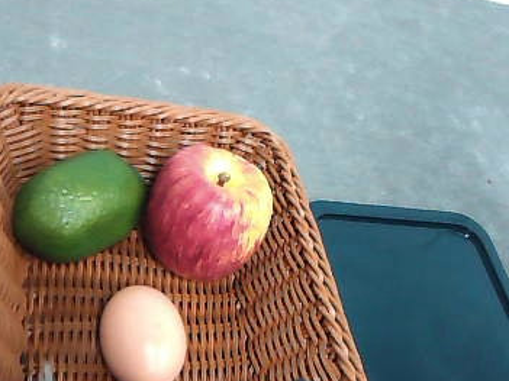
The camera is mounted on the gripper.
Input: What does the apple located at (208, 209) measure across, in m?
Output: 0.069
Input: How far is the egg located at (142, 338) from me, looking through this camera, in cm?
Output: 32.7
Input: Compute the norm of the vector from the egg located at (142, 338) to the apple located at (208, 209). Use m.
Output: 0.077
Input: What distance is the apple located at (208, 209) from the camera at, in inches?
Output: 13.8
